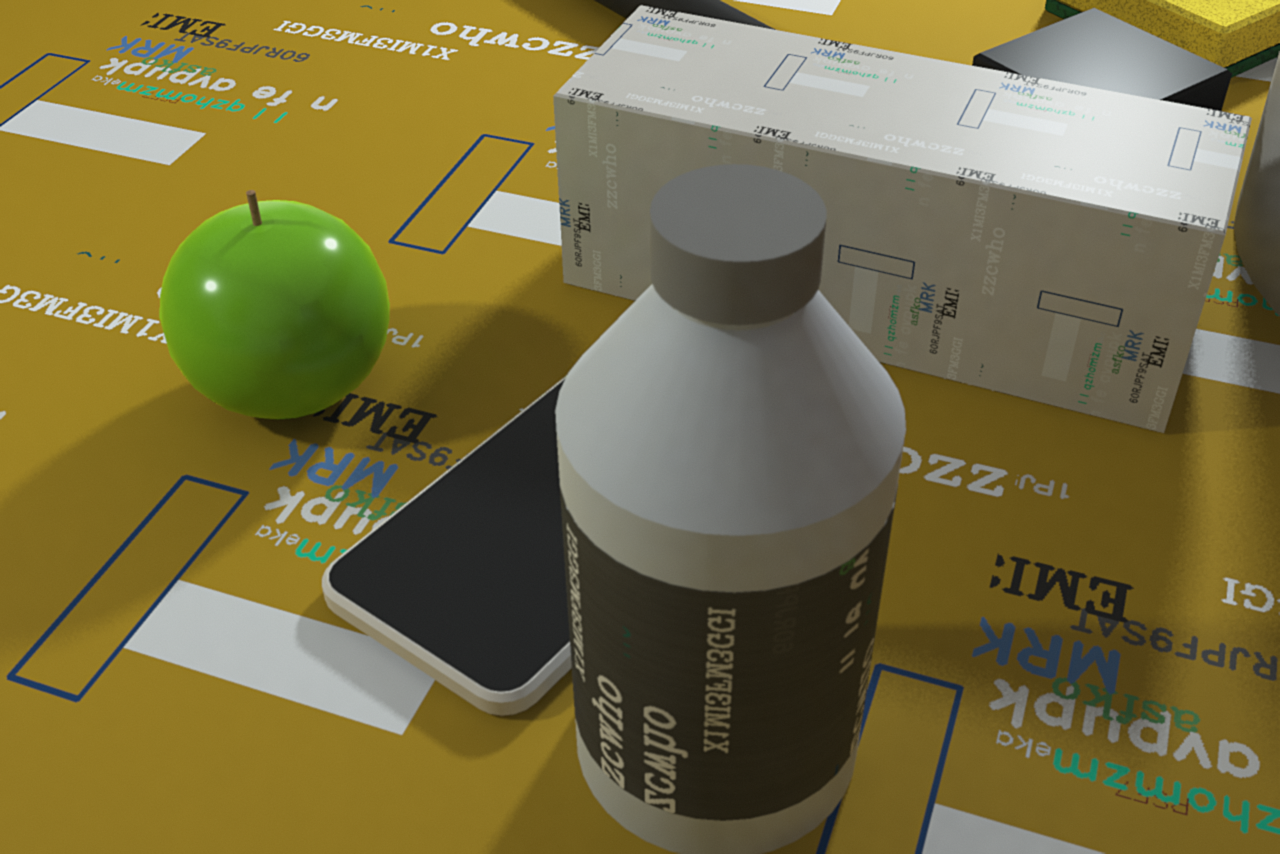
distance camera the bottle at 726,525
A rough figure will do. approx. 10 inches
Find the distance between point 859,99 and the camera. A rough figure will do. approx. 17 inches
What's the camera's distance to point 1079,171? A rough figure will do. approx. 16 inches
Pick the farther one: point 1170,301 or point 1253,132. point 1253,132
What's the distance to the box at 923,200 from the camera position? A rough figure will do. approx. 16 inches
